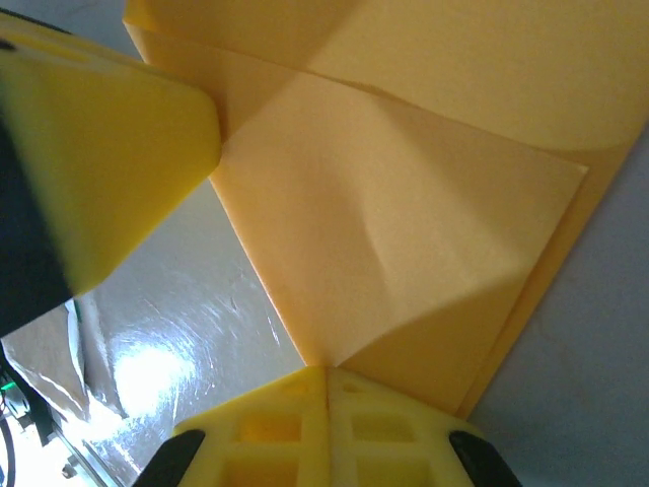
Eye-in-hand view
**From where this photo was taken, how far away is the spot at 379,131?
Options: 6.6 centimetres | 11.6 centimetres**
6.6 centimetres

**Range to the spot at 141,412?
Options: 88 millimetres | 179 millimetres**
179 millimetres

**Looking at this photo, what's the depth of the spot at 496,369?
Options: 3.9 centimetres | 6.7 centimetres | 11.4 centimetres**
6.7 centimetres

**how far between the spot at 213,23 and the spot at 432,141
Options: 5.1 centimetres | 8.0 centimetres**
5.1 centimetres

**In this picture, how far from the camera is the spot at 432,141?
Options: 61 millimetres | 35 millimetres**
61 millimetres

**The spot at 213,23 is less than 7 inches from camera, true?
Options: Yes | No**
Yes

